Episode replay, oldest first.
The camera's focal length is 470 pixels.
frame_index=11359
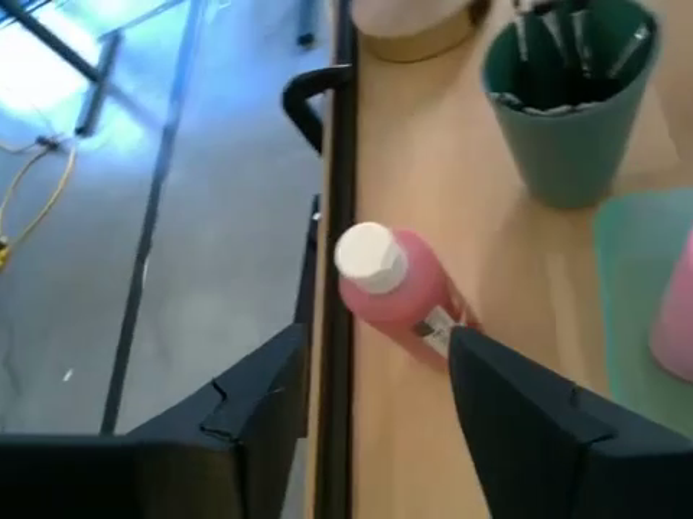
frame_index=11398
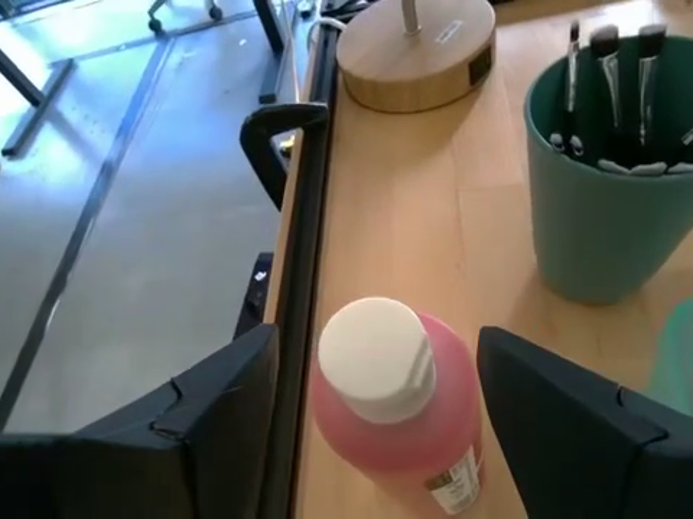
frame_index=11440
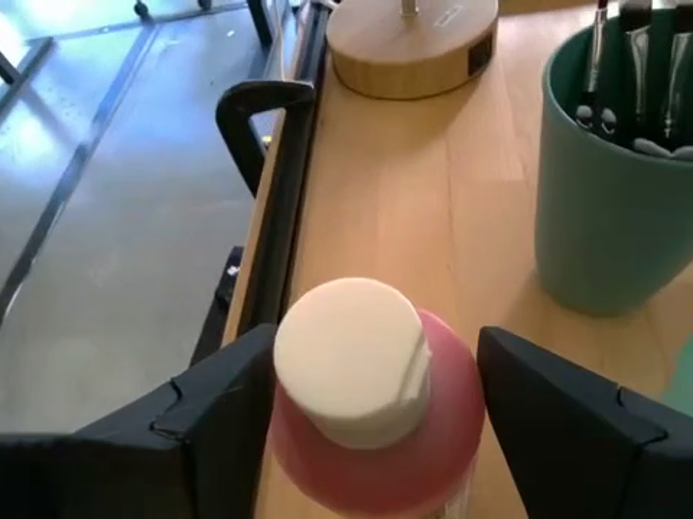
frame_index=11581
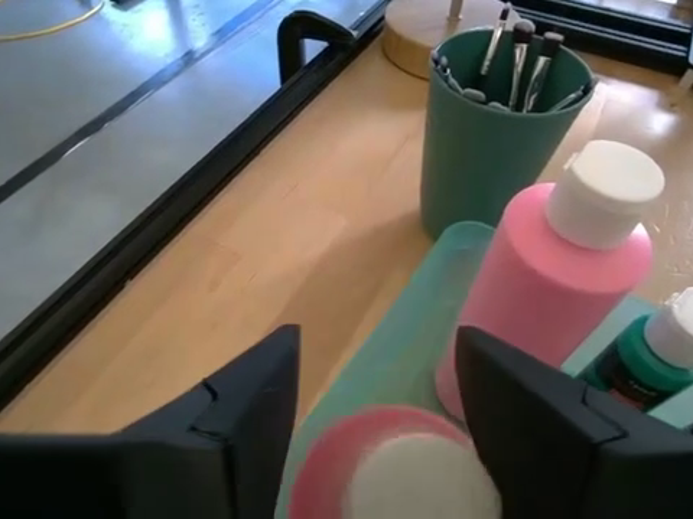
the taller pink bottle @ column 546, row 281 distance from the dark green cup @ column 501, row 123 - 10.8 centimetres
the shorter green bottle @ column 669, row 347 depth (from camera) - 19.1 centimetres
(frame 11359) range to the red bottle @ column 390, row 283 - 21.0 centimetres
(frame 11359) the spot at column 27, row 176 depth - 252.8 centimetres
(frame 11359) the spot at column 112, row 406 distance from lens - 159.6 centimetres
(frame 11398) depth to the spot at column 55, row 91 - 251.7 centimetres
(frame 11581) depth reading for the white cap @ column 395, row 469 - 8.0 centimetres
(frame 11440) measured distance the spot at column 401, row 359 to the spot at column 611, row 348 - 19.9 centimetres
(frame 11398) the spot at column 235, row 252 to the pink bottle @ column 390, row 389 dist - 147.1 centimetres
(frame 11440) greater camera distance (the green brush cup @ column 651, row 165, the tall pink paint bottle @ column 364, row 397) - the green brush cup
